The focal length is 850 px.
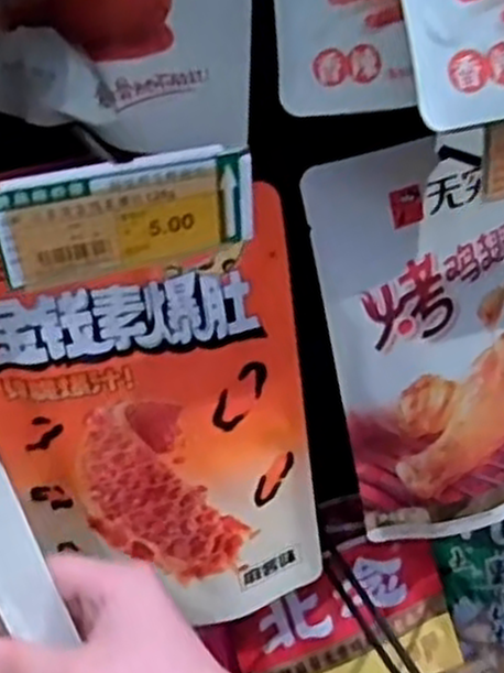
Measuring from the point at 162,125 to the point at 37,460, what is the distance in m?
0.193

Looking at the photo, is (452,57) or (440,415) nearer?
(452,57)

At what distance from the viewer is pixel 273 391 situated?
18.11 inches

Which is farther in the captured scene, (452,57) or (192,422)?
(192,422)

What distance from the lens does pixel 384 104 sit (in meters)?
0.377

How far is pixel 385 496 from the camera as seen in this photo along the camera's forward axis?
20.58 inches

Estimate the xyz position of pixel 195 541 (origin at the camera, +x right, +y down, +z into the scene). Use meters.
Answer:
(-0.031, 0.115, 0.478)

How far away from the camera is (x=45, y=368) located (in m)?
0.449

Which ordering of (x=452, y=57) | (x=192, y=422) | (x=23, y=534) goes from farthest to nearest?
(x=192, y=422) > (x=23, y=534) > (x=452, y=57)

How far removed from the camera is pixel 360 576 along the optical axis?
25.23 inches

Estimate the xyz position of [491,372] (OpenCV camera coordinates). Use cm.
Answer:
(14.5, 2.2, 50.3)

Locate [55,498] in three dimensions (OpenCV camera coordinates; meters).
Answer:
(-0.108, 0.090, 0.483)

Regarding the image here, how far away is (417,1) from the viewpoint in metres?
0.320

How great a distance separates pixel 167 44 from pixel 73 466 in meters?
0.221

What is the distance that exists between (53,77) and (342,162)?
148 millimetres

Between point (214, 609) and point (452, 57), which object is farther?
point (214, 609)

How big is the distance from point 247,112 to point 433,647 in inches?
17.64

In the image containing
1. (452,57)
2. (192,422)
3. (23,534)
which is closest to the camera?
(452,57)

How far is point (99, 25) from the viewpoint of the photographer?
40.6cm

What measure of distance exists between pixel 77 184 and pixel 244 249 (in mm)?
135

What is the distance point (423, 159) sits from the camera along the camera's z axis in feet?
1.487

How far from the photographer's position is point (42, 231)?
311mm

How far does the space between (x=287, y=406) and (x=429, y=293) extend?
3.99 inches
